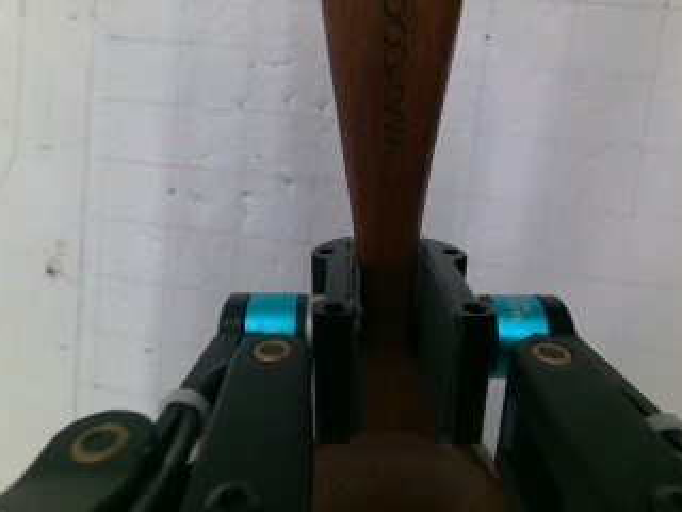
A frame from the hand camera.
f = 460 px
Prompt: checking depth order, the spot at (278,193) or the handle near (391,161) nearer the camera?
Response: handle near (391,161)

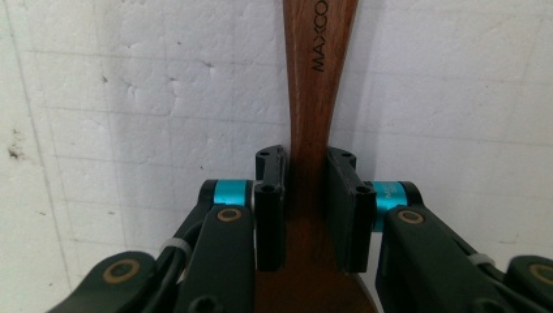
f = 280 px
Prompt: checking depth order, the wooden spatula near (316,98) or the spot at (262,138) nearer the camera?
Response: wooden spatula near (316,98)

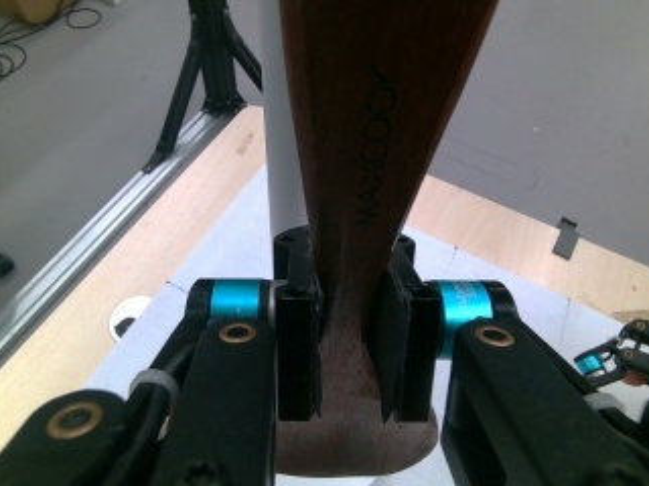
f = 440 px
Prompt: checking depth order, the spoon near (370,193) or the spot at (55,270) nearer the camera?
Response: spoon near (370,193)

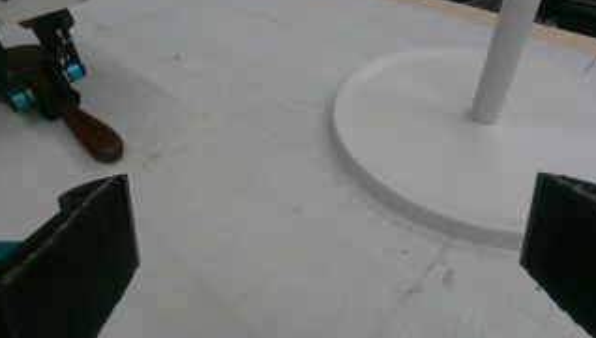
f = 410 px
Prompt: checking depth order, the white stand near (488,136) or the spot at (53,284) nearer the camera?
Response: spot at (53,284)

